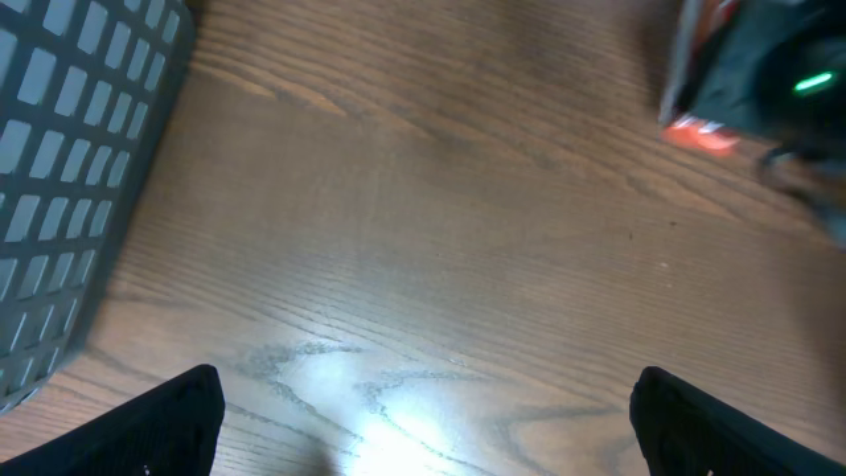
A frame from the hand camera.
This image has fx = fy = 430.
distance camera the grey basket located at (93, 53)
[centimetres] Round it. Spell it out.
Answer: twenty-four centimetres
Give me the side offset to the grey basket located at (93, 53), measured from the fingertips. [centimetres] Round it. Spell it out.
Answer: left: eighteen centimetres
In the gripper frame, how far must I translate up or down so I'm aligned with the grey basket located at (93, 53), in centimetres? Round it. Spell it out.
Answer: up: six centimetres
